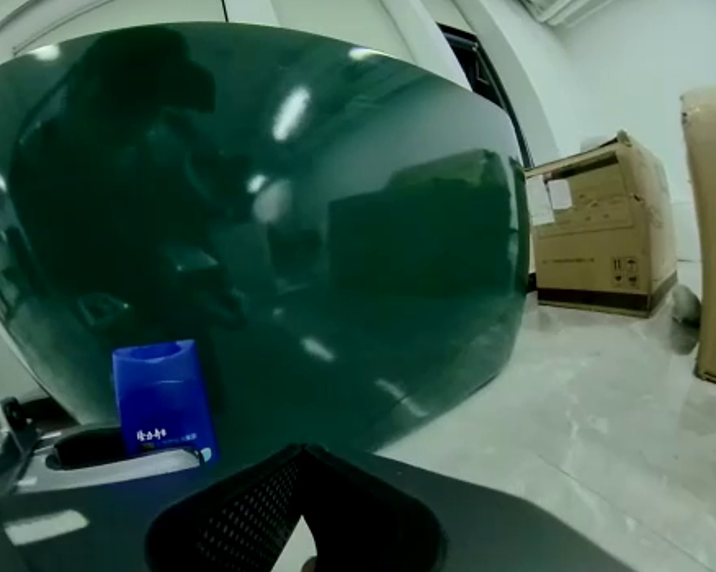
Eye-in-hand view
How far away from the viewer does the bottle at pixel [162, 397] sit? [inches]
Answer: That's 4.1 inches.
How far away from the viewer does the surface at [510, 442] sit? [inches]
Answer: That's 11.1 inches.
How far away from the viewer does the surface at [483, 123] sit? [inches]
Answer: That's 14.7 inches.
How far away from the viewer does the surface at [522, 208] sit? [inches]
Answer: That's 17.7 inches.
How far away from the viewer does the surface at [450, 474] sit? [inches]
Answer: That's 9.8 inches.
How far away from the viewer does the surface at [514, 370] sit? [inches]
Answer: That's 18.9 inches.
